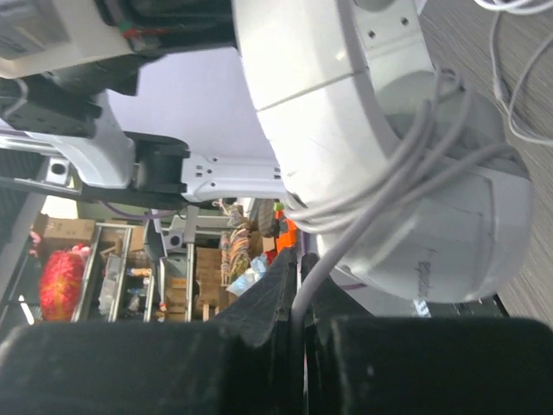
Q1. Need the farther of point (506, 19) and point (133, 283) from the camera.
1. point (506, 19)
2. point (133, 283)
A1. 2

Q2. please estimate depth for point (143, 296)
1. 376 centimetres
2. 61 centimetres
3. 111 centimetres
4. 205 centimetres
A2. 1

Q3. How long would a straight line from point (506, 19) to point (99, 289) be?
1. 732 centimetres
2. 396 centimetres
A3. 2

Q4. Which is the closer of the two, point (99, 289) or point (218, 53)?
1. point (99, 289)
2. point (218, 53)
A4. 2

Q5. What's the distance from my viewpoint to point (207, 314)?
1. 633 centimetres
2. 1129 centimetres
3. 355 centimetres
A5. 3

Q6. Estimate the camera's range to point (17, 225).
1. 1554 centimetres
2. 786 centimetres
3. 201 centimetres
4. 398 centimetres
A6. 4

